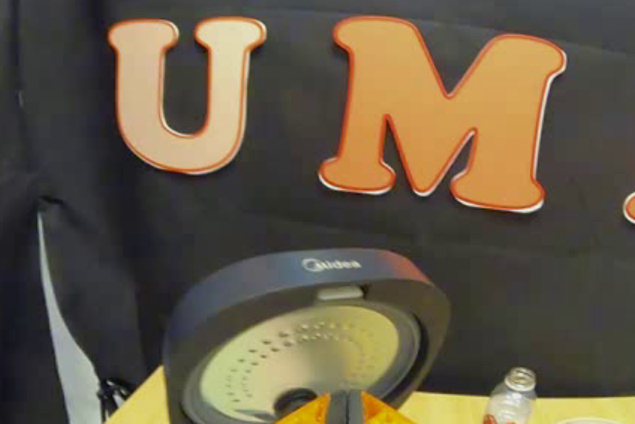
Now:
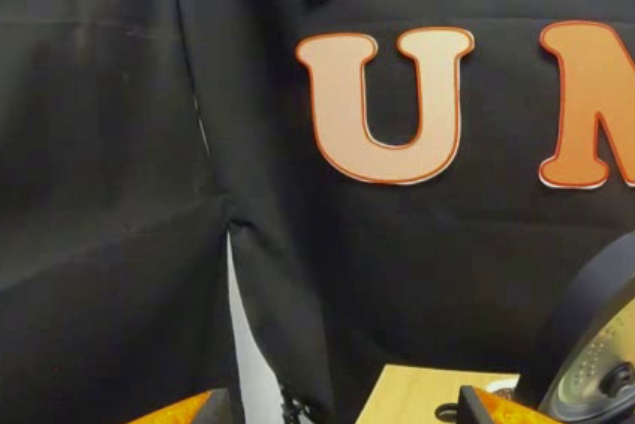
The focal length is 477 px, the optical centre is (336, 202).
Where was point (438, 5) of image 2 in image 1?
out of view
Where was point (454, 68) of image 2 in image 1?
[243, 59]
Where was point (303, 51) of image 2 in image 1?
[114, 36]
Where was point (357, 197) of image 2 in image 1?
[154, 183]
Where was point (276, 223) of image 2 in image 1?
[89, 203]
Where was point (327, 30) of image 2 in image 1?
[137, 16]
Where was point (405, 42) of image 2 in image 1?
[202, 31]
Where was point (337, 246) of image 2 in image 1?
[136, 231]
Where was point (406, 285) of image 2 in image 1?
[194, 275]
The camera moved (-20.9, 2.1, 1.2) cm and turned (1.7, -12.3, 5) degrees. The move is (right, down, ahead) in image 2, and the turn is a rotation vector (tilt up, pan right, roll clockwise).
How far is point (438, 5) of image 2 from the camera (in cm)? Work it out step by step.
Same point in image 1: out of view, so can't triangulate
Depth by eye ≈ 74.8 cm
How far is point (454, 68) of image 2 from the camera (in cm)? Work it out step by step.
Same point in image 1: (243, 59)
Lens distortion: too large to triangulate
Depth by eye ≈ 76.7 cm
